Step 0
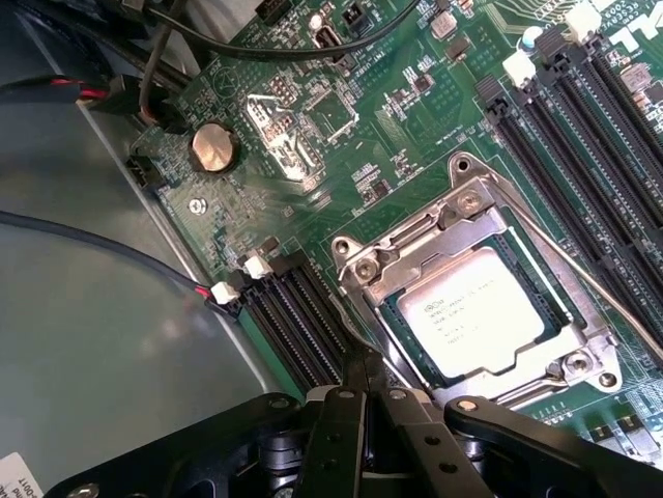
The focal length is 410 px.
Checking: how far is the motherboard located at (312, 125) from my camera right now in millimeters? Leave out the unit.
163

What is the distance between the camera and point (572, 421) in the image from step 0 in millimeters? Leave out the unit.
153

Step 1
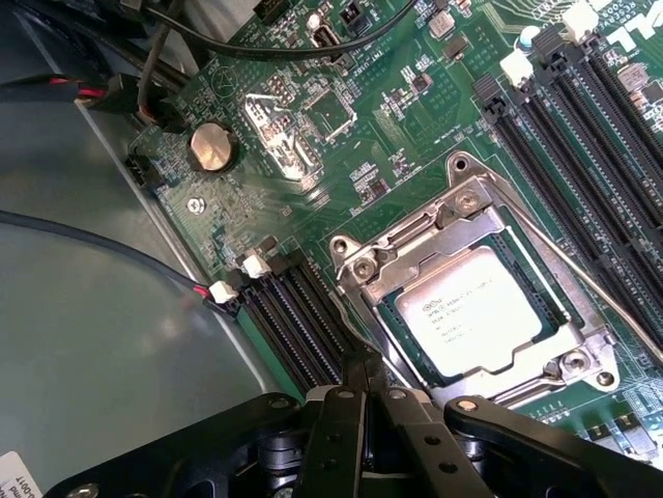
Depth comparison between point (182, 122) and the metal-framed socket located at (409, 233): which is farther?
point (182, 122)

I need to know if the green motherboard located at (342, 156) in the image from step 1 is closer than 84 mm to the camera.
No.

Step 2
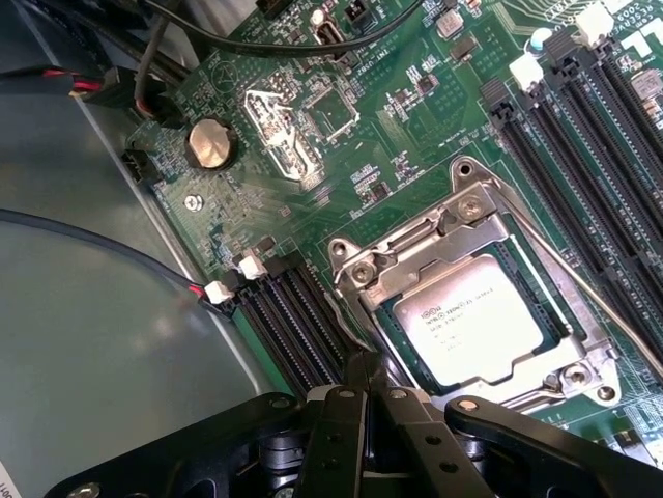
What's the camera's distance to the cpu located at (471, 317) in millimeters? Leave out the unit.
147

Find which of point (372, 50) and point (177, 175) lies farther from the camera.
point (177, 175)

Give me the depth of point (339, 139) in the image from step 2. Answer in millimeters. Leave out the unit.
157

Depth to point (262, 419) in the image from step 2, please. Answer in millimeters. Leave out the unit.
95

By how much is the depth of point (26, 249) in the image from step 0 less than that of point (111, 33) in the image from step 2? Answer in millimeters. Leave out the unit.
53

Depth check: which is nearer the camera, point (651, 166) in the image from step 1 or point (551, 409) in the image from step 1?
point (651, 166) in the image from step 1

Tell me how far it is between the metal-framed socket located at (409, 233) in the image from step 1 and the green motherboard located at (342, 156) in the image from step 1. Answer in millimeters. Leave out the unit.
41

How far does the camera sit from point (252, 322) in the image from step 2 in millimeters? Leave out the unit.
180

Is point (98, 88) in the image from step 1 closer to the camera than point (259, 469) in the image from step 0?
No.

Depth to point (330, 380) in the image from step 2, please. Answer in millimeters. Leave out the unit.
175

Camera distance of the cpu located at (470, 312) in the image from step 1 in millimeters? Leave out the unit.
150

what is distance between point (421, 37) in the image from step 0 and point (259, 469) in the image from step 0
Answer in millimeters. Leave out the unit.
146

